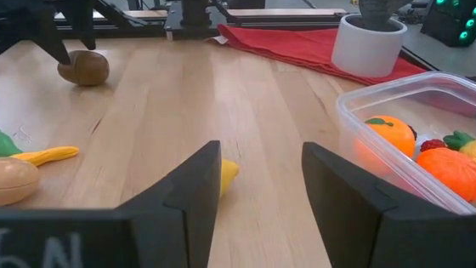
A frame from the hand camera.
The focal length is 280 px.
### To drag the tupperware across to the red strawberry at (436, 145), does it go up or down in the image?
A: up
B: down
B

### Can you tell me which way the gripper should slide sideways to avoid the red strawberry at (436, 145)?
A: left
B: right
A

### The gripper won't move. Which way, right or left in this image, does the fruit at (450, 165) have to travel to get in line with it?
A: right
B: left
B

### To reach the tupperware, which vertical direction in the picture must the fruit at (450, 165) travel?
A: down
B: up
B

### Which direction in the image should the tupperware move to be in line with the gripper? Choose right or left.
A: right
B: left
B

